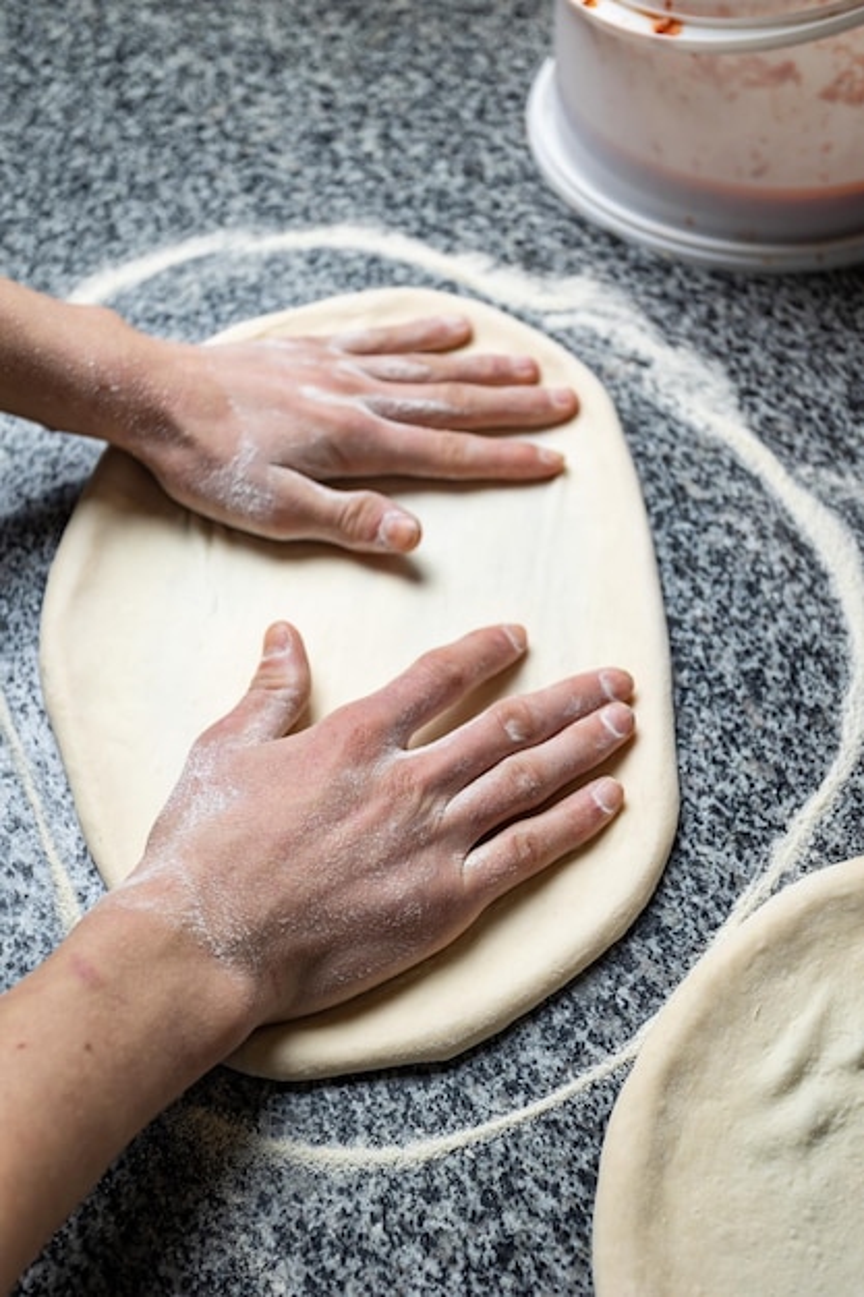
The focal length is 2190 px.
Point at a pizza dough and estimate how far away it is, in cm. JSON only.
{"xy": [359, 632], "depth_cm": 78.7}
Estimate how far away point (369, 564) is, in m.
0.80
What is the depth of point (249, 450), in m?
0.79
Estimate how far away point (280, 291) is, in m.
0.90
